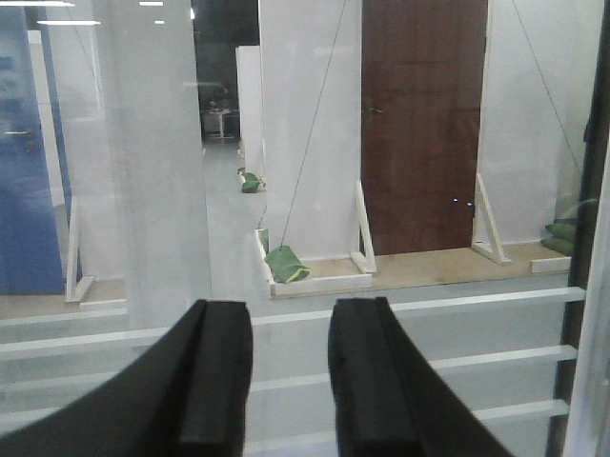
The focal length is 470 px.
Say how much deeper the spot at <276, 377> sits than the spot at <31, 434>.

41.2 cm.

Say how much deeper the spot at <124, 92> sits than the spot at <200, 362>.

32.8 cm.

Say how much deeper the spot at <275, 390> sits than the spot at <117, 400>.

39.9 cm.

If I'm looking through this camera, how far away is the spot at <183, 430>?

7.8 cm.

Measure how far the spot at <276, 377> and the spot at <117, 400> are from each other.

42.6 cm.

